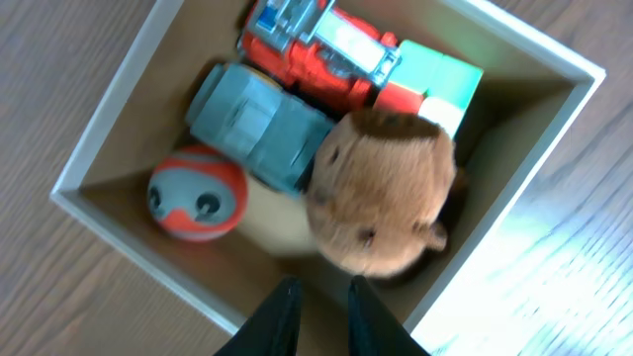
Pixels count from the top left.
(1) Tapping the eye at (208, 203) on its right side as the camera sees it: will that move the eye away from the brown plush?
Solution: yes
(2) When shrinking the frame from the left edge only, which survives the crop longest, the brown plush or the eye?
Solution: the brown plush
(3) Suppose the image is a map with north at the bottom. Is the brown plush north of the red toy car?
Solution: yes
